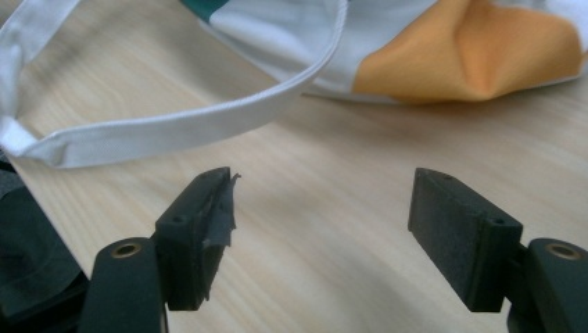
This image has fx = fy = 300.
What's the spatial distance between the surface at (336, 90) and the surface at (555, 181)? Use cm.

11.9 centimeters

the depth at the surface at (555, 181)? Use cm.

14.7 centimeters

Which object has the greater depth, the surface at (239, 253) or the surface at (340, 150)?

the surface at (340, 150)

